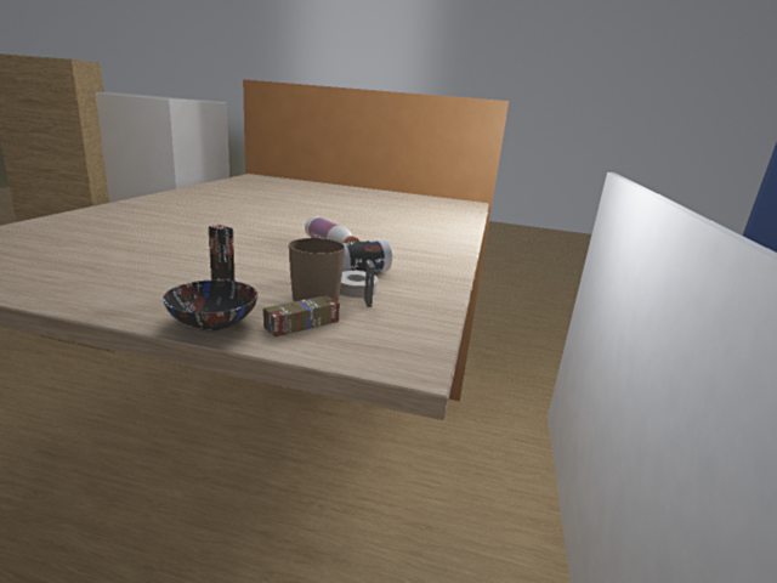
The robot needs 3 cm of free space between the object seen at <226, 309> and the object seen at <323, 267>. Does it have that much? Yes
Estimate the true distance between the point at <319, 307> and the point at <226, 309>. 12 cm
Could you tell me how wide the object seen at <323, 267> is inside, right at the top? 7 cm
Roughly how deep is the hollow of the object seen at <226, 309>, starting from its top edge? 3 cm
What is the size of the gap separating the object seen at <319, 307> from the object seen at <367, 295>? 6 cm
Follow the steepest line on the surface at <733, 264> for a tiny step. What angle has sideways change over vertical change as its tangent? 0°
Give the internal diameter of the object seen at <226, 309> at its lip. 10 cm
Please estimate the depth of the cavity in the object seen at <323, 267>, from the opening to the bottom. 8 cm
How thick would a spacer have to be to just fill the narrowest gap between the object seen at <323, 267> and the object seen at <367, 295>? 3 cm
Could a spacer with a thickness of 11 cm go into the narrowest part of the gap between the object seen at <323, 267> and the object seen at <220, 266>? No
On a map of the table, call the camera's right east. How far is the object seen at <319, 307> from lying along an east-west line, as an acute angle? 39°
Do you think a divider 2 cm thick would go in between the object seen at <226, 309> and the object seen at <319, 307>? No
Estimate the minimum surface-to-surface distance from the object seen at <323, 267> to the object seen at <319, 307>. 2 cm
